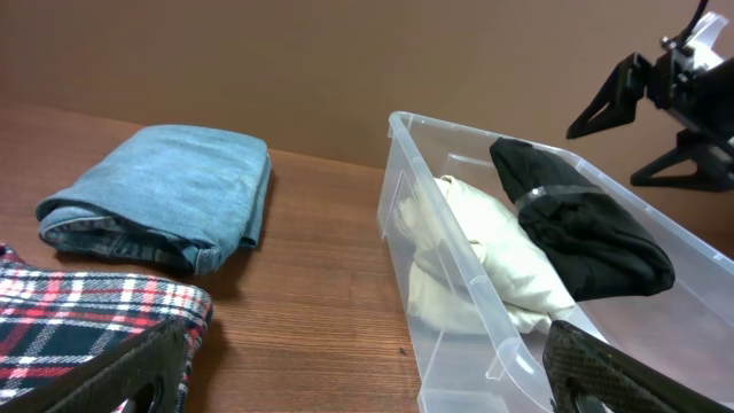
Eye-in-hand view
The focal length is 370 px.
Prompt: Where would you grab the cloth located at (164, 205), its right or left side, to pull it out toward the nearest side edge of the image?
Response: left

Prompt: Measured horizontally, which side edge of the photo is a shorter distance from the cloth located at (164, 205): left or right?
Response: left

